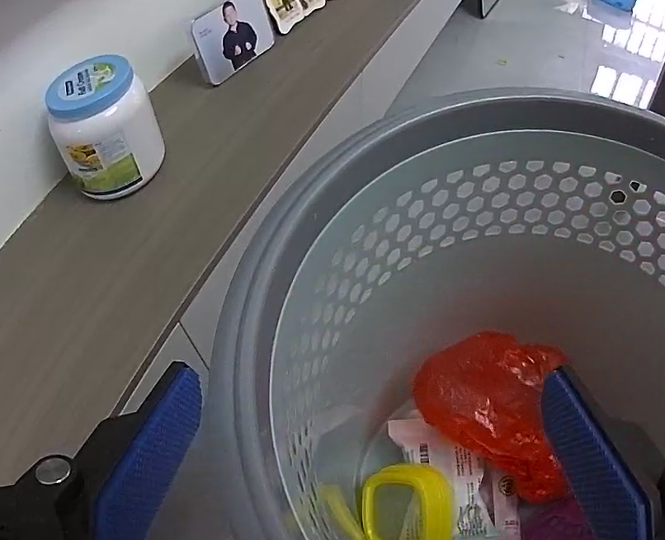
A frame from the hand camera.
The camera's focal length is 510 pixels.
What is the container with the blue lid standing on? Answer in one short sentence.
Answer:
It is standing on a brownish-grey wooden-looking countertop.
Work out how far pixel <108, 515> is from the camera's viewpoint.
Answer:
It's roughly 67 millimeters from the lens.
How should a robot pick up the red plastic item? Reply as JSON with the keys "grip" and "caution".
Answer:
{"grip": "pinch a loose fold of the plastic and lift slowly", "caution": "the thin plastic may tear or slip, and its contents can't be seen"}
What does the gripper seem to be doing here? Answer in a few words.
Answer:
Reaching into a basket of items
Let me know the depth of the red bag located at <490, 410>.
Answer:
The red bag located at <490, 410> sits about 268 millimeters away.
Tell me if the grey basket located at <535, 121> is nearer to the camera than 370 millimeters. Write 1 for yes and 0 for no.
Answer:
1
